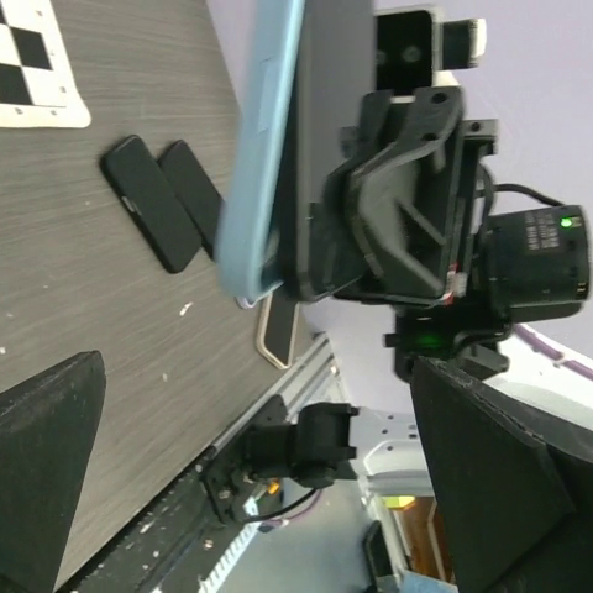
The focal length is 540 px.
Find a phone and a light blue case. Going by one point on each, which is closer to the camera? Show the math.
Phone: at (132, 172), depth ≈ 57.1 cm
Light blue case: at (248, 283), depth ≈ 14.9 cm
Depths: 14.9 < 57.1
Answer: light blue case
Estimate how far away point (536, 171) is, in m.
0.71
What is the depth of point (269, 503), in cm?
67.8
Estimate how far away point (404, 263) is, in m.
0.20
